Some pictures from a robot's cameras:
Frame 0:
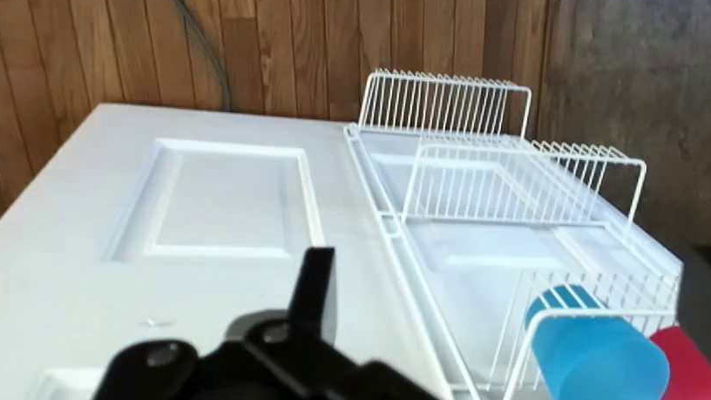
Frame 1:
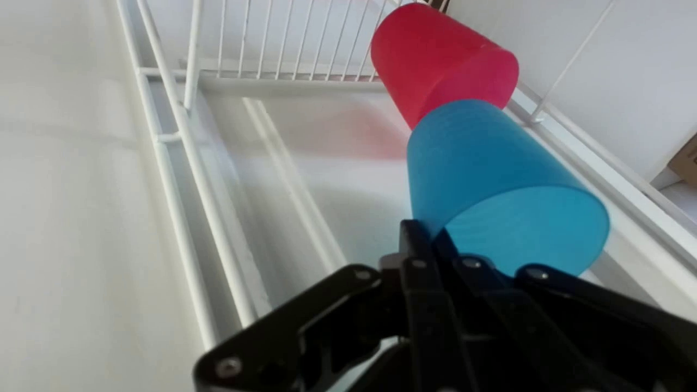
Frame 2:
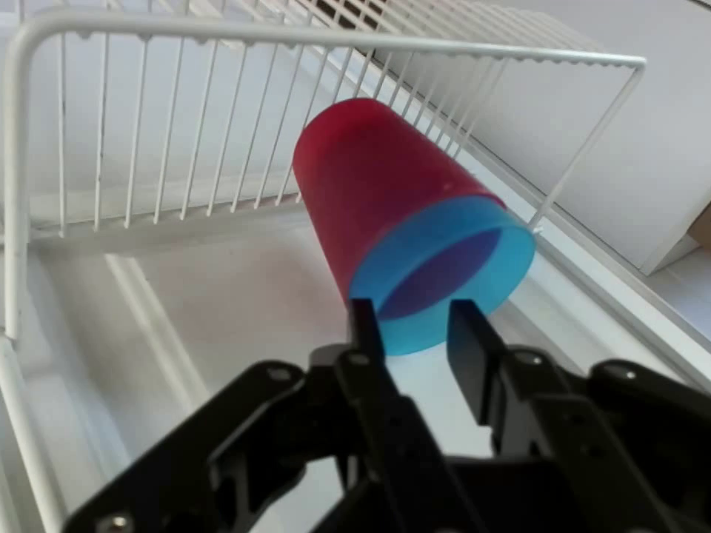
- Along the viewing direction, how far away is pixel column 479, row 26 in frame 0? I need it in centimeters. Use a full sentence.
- The range from the camera to pixel column 479, row 26 in frame 0 is 113.1 cm.
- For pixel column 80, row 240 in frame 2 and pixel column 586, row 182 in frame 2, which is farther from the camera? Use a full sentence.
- Out of pixel column 80, row 240 in frame 2 and pixel column 586, row 182 in frame 2, the one further from the camera is pixel column 586, row 182 in frame 2.
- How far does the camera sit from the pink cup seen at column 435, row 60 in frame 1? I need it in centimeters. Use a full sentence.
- The range from the camera to the pink cup seen at column 435, row 60 in frame 1 is 23.2 cm.
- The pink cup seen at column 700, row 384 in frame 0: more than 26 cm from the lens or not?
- Yes.
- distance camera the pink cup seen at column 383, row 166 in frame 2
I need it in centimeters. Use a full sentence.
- The picture puts the pink cup seen at column 383, row 166 in frame 2 at a depth of 21.0 cm.
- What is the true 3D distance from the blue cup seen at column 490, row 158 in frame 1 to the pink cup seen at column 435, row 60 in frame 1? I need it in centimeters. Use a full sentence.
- A string stretched from the blue cup seen at column 490, row 158 in frame 1 to the pink cup seen at column 435, row 60 in frame 1 would measure 10.6 cm.
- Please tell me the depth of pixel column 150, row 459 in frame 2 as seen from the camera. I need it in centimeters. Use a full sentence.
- Looking through the camera, pixel column 150, row 459 in frame 2 is about 9.0 cm away.
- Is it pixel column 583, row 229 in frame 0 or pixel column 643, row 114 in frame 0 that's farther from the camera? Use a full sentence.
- For pixel column 583, row 229 in frame 0 versus pixel column 643, row 114 in frame 0, the deeper object is pixel column 643, row 114 in frame 0.
